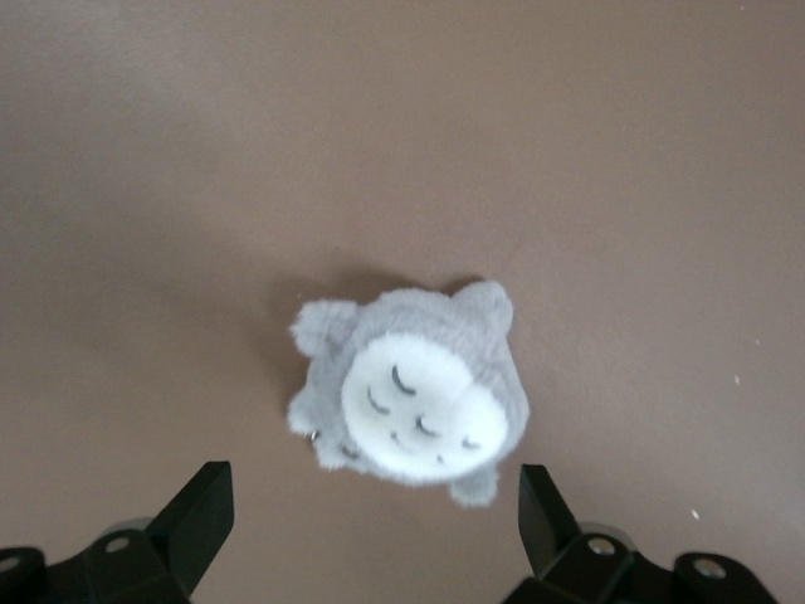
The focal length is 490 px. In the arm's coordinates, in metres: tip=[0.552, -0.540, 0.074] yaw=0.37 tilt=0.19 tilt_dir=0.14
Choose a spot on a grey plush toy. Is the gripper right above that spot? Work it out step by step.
Grey plush toy: pixel (411, 399)
Going straight down, the gripper lands at: (371, 472)
Error right in the image ≈ 0.014 m
Error up in the image ≈ 0.029 m
Image right, in the arm's axes = (cos(yaw), sin(yaw)) = (cos(0.37), sin(0.37)) = (0.932, 0.362)
Image up, in the arm's axes = (-sin(yaw), cos(yaw)) = (-0.362, 0.932)
Move = error right · image right + error up · image up = 0.014 · (0.932, 0.362) + 0.029 · (-0.362, 0.932) = (0.003, 0.032) m
Target = tip + move = (0.552, -0.540) + (0.003, 0.032) = (0.555, -0.508) m
Length of the move = √(0.003² + 0.032²) = 0.032 m
Lined up (within 0.02 m)? 0.032 ≥ 0.02, so no
